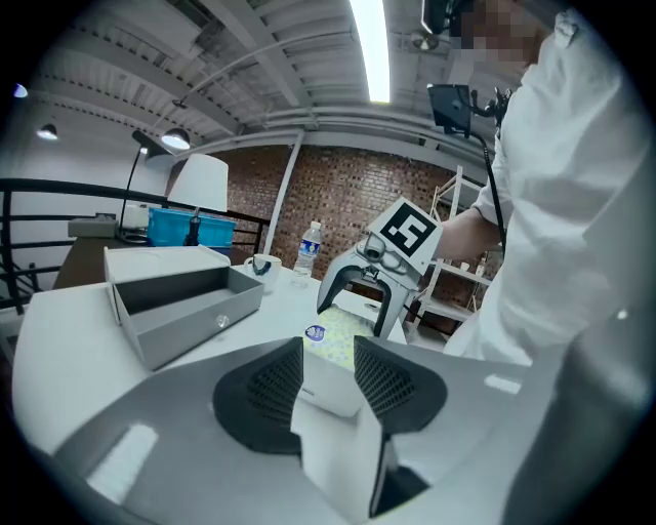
For this image, determine the depth of the spot at (382, 142). [centimetres] Digits only. -> 189.1
Compute the depth of the spot at (285, 229) in camera coordinates. [centimetres] Digits only. -> 238.2
Estimate the distance from the camera to the spot at (205, 239). [centimetres] Digits only. -> 62.7
Assess if the spot at (394, 394) is at a larger distance from the camera than the spot at (359, 358). -> No.
In this picture, how far from the camera is the spot at (322, 272) (centimetres)? Digits only. -> 227.1
Range to the spot at (239, 285) (centimetres)? Digits only. -> 32.6
how far is it the spot at (382, 142) to the spot at (394, 394)
[centimetres] Digits only. -> 271.0
